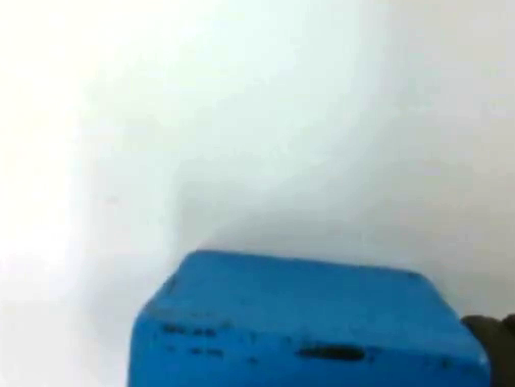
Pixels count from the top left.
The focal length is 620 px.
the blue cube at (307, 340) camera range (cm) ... 9.2
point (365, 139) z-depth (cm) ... 13.4
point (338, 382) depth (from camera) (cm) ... 9.1
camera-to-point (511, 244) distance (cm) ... 13.3
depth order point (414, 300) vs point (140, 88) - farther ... point (140, 88)
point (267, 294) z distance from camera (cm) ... 11.0
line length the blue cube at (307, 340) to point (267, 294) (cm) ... 1.9
